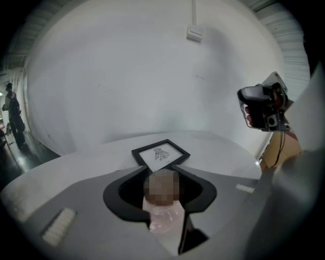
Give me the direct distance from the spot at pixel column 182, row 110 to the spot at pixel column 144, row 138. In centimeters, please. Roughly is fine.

I get 27 cm.

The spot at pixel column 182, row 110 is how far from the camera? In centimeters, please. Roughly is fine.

It's about 44 cm away.

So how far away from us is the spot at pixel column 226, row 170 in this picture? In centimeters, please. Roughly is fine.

Roughly 23 cm from the viewpoint.

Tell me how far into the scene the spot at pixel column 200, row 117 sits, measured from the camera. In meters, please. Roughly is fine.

Depth: 0.46 m.

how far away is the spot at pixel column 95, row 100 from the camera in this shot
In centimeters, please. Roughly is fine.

It's about 39 cm away.

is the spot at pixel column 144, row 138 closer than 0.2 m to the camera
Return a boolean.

False

